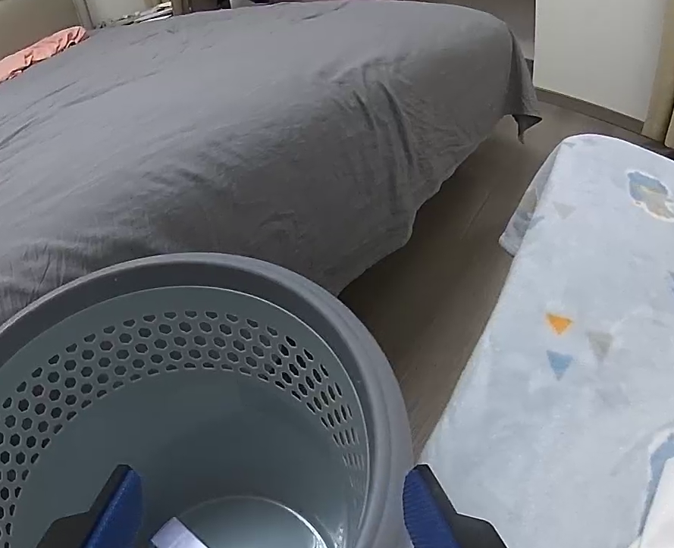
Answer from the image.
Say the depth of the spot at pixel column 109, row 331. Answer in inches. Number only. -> 11.0
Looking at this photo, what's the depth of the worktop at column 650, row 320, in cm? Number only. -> 23.7
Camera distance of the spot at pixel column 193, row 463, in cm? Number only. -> 36.0
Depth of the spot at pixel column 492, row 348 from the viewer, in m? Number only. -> 0.225
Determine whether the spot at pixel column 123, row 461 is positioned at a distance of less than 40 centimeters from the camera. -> yes
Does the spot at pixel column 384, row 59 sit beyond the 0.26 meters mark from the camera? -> yes
